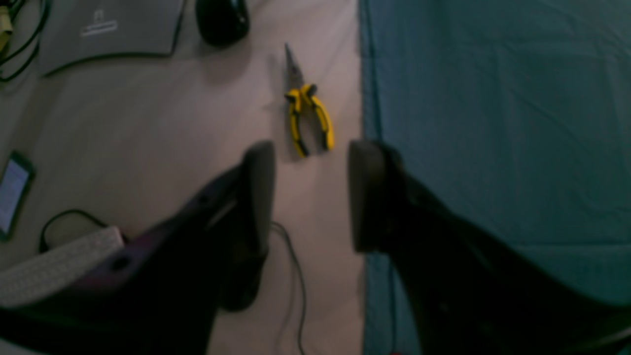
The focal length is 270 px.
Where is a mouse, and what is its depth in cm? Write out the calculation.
Location: (222, 20)
Edges: (197, 23), (249, 23)
Span in the image = 249 - 197 = 52 px
True span: about 7.4 cm
Depth = focal length * true span / span in the image = 270 * 7.4 / 52 = 38.4 cm
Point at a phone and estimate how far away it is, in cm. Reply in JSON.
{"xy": [12, 192], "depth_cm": 44.5}
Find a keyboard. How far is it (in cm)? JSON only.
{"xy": [54, 266], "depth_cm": 37.6}
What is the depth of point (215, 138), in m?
0.390
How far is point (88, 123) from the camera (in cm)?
43.3
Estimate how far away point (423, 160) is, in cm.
33.8
